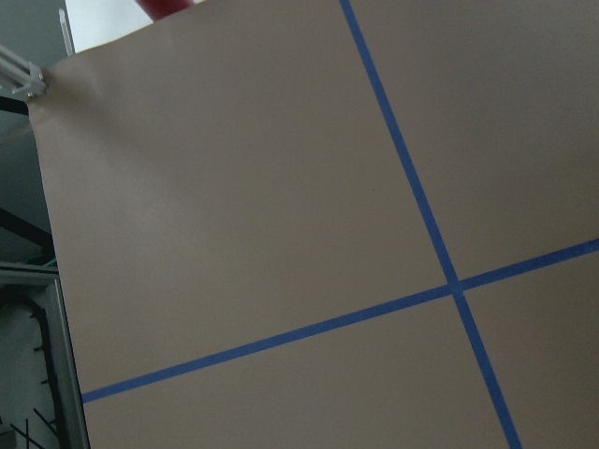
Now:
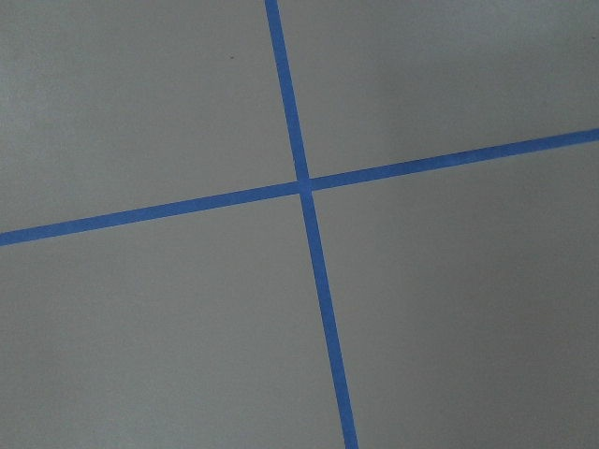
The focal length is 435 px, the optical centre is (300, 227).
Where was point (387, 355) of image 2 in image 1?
[560, 436]
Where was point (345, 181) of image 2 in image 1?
[490, 278]
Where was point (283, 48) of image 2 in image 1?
[414, 173]
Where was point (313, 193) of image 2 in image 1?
[464, 292]
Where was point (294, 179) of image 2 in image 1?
[445, 282]
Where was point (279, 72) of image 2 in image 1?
[414, 193]
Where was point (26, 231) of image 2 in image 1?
[231, 350]
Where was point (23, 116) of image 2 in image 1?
[219, 259]
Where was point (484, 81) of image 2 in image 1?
out of view
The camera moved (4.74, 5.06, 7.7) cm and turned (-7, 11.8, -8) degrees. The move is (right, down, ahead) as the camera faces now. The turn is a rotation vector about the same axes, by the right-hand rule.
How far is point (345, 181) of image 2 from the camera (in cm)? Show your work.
In image 1: (490, 278)
Lens distortion: small
With the camera's turn undone = (490, 278) rotated by (7, -11.8, 8) degrees = (385, 241)
Disparity in y = 241 - 181 = 60 px
Pixels from centre = 241 - 227 = 14 px
Depth = (focal length × move down - pixels from centre × move ahead) / disparity = (435 × 5.06 - 14 × 7.7) / 60 = (2201.1 - 107.8) / 60 = 2093.3 / 60 = 34.9 cm
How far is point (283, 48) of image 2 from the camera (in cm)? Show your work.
In image 1: (414, 173)
Lens distortion: small
With the camera's turn undone = (414, 173) rotated by (7, -11.8, 8) degrees = (333, 131)
Disparity in y = 131 - 48 = 83 px
Pixels from centre = 131 - 227 = -96 px
Depth = (focal length × move down - pixels from centre × move ahead) / disparity = (435 × 5.06 - (-96) × 7.7) / 83 = (2201.1 - (-739.2)) / 83 = 2940.3 / 83 = 35.4 cm
